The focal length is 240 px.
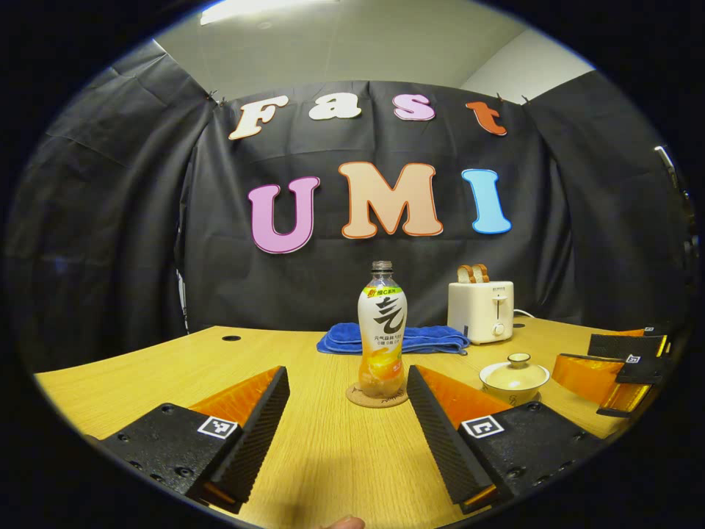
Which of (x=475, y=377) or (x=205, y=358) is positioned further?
(x=205, y=358)

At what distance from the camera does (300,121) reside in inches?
33.36

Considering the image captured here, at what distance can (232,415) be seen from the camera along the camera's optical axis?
2.98 inches

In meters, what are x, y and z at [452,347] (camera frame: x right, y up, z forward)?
(0.209, -0.197, 0.433)

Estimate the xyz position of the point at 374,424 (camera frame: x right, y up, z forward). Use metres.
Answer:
(0.024, -0.197, 0.199)

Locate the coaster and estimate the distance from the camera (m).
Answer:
(377, 397), 0.255 m

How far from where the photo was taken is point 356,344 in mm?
480

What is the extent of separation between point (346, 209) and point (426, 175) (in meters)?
0.331

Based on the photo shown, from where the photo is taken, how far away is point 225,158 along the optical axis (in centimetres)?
78.7

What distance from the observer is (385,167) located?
2.564 ft

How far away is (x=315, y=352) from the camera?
0.478m

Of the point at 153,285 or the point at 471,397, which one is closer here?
the point at 471,397

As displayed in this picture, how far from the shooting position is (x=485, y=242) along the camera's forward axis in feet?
2.471

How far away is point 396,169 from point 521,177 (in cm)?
56.6

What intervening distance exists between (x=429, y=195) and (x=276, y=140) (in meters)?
0.679

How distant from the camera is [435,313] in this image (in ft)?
2.357

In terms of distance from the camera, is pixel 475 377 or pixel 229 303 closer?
pixel 475 377

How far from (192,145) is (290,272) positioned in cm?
80.4
